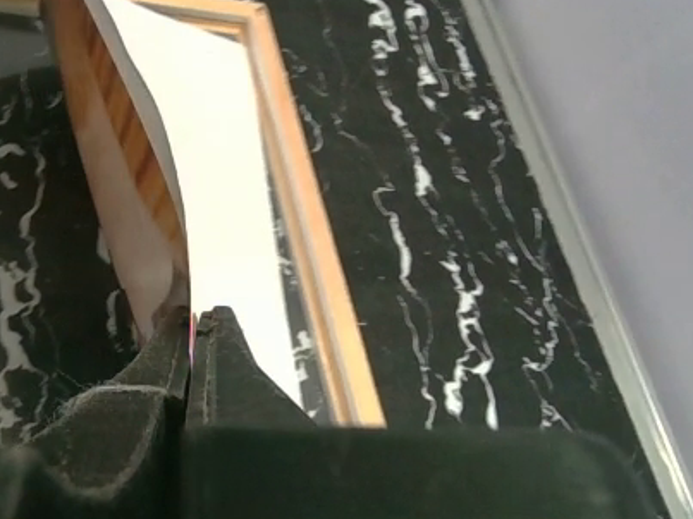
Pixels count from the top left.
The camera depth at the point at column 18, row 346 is 34.8 centimetres.
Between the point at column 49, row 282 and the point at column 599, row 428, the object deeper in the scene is the point at column 599, row 428.
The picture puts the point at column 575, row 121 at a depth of 67.6 centimetres.
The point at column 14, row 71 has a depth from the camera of 42.0 centimetres.
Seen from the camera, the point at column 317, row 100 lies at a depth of 53.5 centimetres.
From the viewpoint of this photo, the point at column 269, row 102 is 49.2 centimetres away.
